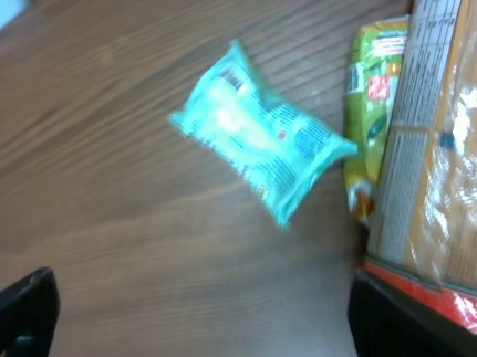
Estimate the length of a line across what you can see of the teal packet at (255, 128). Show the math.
Physical size ≈ 12.0 cm
Edge pixels: (201, 78), (313, 182)
Size in pixels = √((313 - 201)² + (182 - 78)²) = 153 px
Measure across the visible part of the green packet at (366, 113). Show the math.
Physical size ≈ 13.2 cm
Edge pixels: (349, 208), (383, 21)
Size in pixels = √((383 - 349)² + (208 - 21)²) = 190 px
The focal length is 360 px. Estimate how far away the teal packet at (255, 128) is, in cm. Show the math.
Distance = focal length × physical size / size in pixels = 360 × 12.0 / 153 = 28.2 cm
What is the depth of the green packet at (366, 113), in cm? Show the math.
Distance = focal length × physical size / size in pixels = 360 × 13.2 / 190 = 25.0 cm
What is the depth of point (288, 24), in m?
0.281
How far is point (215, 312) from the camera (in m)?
0.302
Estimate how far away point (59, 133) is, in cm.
34.0
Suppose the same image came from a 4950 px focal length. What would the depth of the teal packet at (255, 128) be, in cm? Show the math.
Distance = focal length × physical size / size in pixels = 4950 × 12.0 / 153 = 388.2 cm
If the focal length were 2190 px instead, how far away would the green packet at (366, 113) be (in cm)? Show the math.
Distance = focal length × physical size / size in pixels = 2190 × 13.2 / 190 = 152.1 cm
